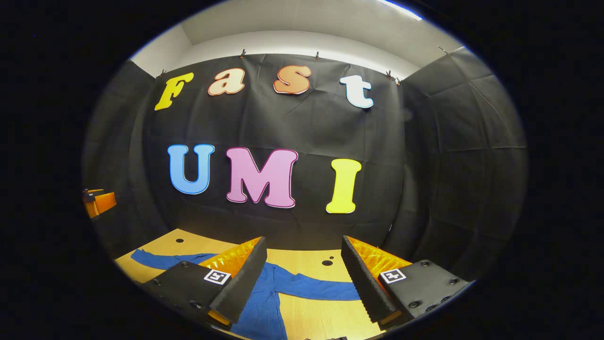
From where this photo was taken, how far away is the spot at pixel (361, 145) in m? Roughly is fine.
0.76
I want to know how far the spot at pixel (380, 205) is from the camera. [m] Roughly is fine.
0.78
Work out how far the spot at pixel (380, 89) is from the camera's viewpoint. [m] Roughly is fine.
0.77
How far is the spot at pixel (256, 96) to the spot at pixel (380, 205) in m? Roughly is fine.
0.97
